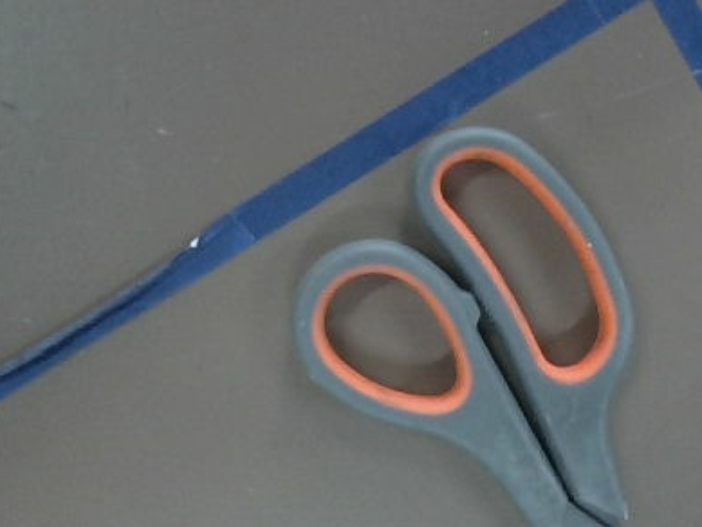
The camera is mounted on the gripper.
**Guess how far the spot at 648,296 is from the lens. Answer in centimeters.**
Roughly 21 cm from the viewpoint.

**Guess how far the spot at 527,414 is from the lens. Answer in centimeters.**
Roughly 21 cm from the viewpoint.

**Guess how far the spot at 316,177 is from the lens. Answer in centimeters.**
Roughly 21 cm from the viewpoint.

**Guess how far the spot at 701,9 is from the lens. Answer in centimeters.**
Roughly 21 cm from the viewpoint.

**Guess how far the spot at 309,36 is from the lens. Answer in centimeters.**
Roughly 21 cm from the viewpoint.

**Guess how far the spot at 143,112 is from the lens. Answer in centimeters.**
Roughly 21 cm from the viewpoint.

